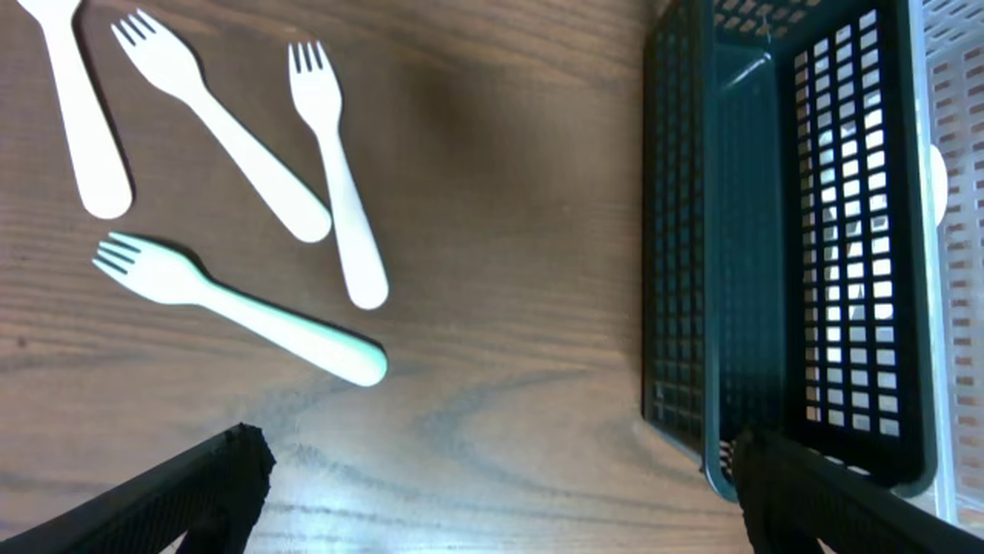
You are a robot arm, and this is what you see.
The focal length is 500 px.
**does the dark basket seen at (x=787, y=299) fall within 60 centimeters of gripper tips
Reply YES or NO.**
YES

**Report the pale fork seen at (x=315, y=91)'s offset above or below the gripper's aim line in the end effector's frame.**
Shift 43 millimeters up.

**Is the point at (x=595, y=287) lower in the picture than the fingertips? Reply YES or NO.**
NO.

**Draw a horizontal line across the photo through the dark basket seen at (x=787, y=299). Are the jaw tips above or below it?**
The jaw tips appear below the dark basket seen at (x=787, y=299) in the photo.

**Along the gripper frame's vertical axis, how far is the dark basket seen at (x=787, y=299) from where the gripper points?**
Go 83 millimeters down.

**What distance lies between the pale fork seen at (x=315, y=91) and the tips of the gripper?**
Estimated at 255 millimeters.

